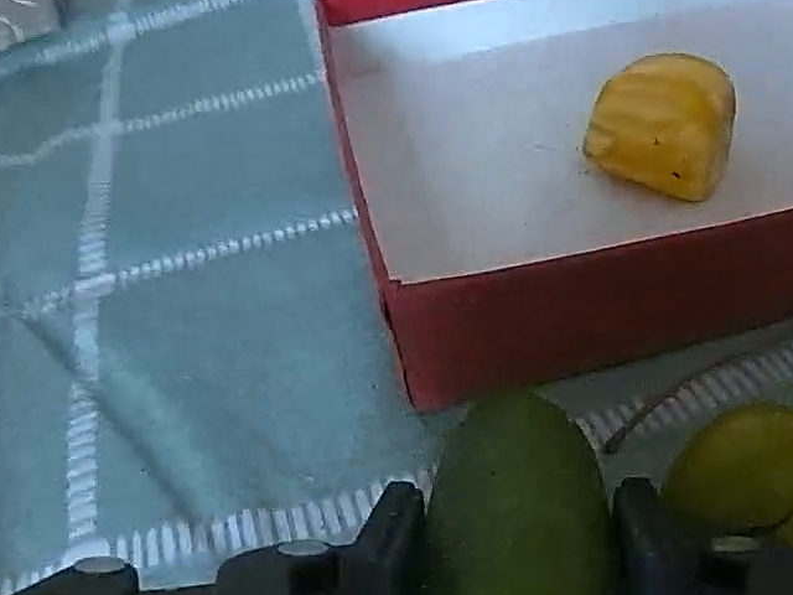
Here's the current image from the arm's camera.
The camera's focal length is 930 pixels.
Relative to the yellow chunk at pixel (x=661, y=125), is steering to the right a move toward or away from it?
toward
If the shallow red-rimmed box lid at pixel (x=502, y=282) were shoved sideways into the yellow chunk, which side of the shallow red-rimmed box lid would take the hit, right or left, as the camera sees it?
right
If the image is read out row by row starting from the top, is the shallow red-rimmed box lid reached after the yellow chunk?
yes
